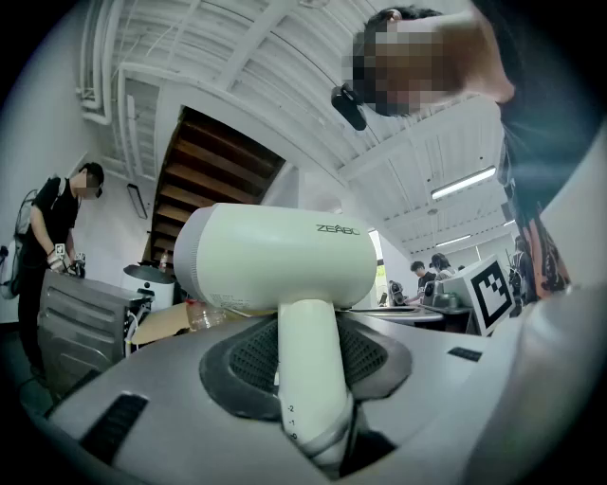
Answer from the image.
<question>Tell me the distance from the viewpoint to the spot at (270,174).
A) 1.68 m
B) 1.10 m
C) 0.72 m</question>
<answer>A</answer>
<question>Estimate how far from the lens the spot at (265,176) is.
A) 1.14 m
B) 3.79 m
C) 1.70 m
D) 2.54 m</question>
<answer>C</answer>
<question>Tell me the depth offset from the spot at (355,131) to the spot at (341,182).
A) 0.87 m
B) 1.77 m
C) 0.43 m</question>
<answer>C</answer>
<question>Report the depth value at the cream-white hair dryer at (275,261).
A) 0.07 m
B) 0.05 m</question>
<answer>A</answer>
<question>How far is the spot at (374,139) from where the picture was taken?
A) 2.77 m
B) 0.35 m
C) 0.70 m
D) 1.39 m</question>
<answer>D</answer>
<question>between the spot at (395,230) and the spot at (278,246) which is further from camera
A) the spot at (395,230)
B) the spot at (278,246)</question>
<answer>A</answer>
